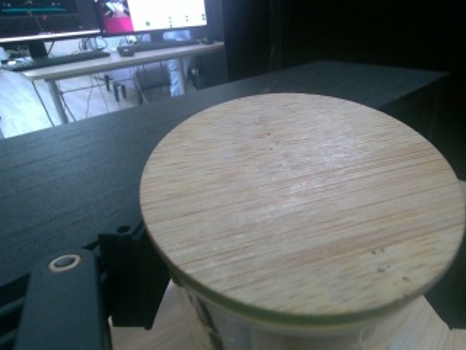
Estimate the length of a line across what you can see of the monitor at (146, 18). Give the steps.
Real span ≈ 58.6 cm
Endpoints: (101, 18), (206, 18)
Span in pixels = 206 − 101 = 105 px
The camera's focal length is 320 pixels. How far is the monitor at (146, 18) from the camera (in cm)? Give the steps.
Distance from the camera = focal length × real span ÷ span in pixels = 320 × 58.6 ÷ 105 = 178.6 cm
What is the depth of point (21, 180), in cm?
19.6
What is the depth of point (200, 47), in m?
1.700
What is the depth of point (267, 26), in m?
1.576
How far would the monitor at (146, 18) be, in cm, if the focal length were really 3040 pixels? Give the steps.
Distance from the camera = focal length × real span ÷ span in pixels = 3040 × 58.6 ÷ 105 = 1696.6 cm
